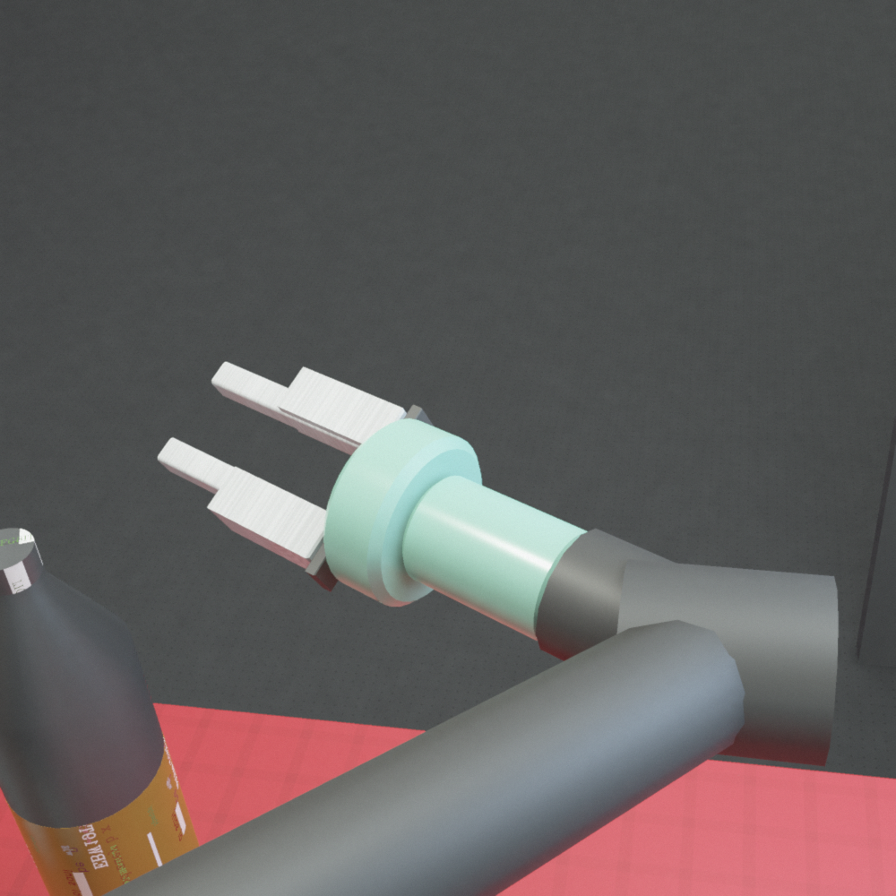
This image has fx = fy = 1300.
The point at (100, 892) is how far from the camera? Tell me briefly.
The point at (100, 892) has a depth from the camera of 0.709 meters.
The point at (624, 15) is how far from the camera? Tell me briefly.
The point at (624, 15) has a depth from the camera of 4.328 meters.
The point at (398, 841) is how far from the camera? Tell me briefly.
The point at (398, 841) has a depth from the camera of 0.377 meters.
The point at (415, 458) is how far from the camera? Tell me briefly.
The point at (415, 458) has a depth from the camera of 0.558 meters.
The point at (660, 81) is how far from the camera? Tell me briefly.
The point at (660, 81) has a depth from the camera of 3.873 meters.
